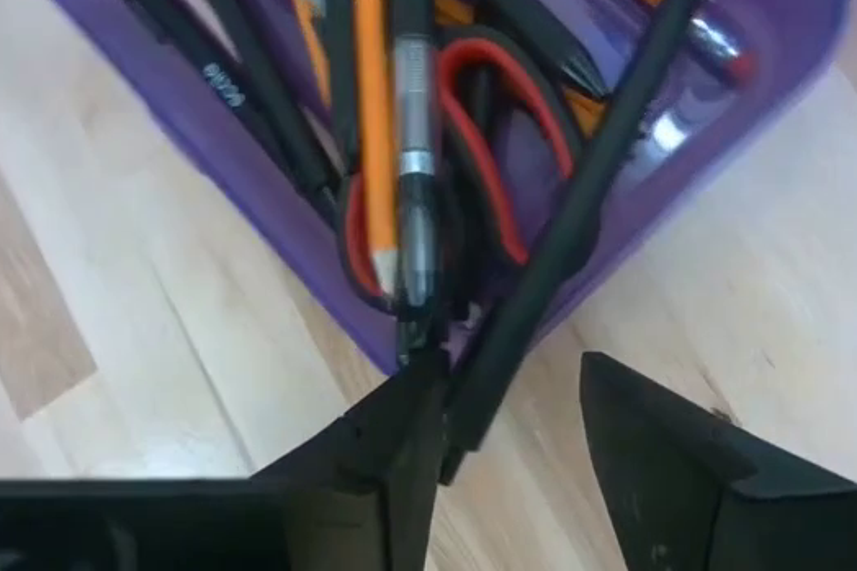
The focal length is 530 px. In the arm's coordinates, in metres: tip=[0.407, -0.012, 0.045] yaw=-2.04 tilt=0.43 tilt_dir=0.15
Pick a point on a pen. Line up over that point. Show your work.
Pen: at (157, 15)
Going straight down, the gripper lands at: (519, 365)
Offset right in the picture ≈ -0.131 m
Offset up in the picture ≈ 0.108 m
Picture right, in the arm's axes = (cos(yaw), sin(yaw)) = (cos(-2.04), sin(-2.04)) = (-0.452, -0.892)
Picture up, in the arm's axes = (-sin(yaw), cos(yaw)) = (0.892, -0.452)
Move = offset right × picture right + offset up × picture up = -0.131 × (-0.452, -0.892) + 0.108 × (0.892, -0.452) = (0.156, 0.068) m
Goal = tip + move = (0.407, -0.012) + (0.156, 0.068) = (0.563, 0.056) m
Length of the move = √(0.156² + 0.068²) = 0.170 m
Lined up before moving (within 0.02 m)? 0.170 ≥ 0.02, so no
